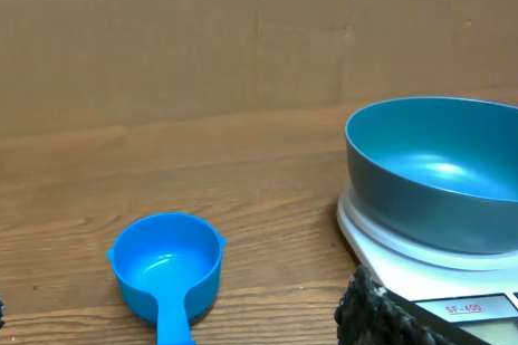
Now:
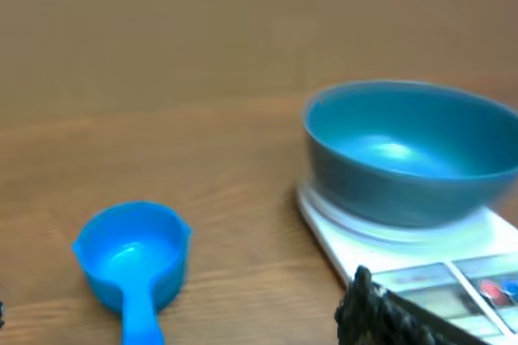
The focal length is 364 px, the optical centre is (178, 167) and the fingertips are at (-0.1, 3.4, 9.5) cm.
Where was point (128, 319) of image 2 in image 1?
[162, 332]
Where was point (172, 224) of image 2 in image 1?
[207, 237]
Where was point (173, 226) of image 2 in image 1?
[208, 239]
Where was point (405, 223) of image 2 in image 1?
[459, 249]
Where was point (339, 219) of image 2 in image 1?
[383, 239]
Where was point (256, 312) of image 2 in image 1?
[292, 333]
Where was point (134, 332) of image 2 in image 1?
[167, 344]
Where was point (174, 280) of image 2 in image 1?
[208, 294]
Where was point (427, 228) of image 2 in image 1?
[484, 255]
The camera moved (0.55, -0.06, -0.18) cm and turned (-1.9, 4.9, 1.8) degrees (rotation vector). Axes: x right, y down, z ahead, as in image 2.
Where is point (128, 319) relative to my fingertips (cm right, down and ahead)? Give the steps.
Match in image 1: (162, 332)
Lens distortion: small
Corrected for the turn = (162, 332) rotated by (1.9, -4.9, -1.8) degrees = (136, 320)
Shift in x = 136 − 128 = 8 px, too small to triangulate
Depth ≈ 22.8 cm
Right of the camera = (x − centre x) × depth / focal length = (128 − 178) × 22.8 / 364 = -3.1 cm
Down from the camera = (y − centre y) × depth / focal length = (319 − 167) × 22.8 / 364 = 9.5 cm
From the fingertips = (right, down, depth) − fingertips = (-3.1, 9.5, 22.8) − (-0.1, 3.4, 9.5) = (-3.0, 6.1, 13.3) cm
Would closing now pinch that exact spot? no
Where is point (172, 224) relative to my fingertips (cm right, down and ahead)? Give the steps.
Match in image 1: (207, 237)
Lens distortion: small
Corrected for the turn = (207, 237) rotated by (1.9, -4.9, -1.8) degrees = (178, 224)
Shift in x = 178 − 172 = 6 px, too small to triangulate
Depth ≈ 30.9 cm
Right of the camera = (x − centre x) × depth / focal length = (172 − 178) × 30.9 / 364 = -0.5 cm
Down from the camera = (y − centre y) × depth / focal length = (224 − 167) × 30.9 / 364 = 4.8 cm
From the fingertips = (right, down, depth) − fingertips = (-0.5, 4.8, 30.9) − (-0.1, 3.4, 9.5) = (-0.4, 1.4, 21.4) cm
Would closing now pinch that exact spot? no
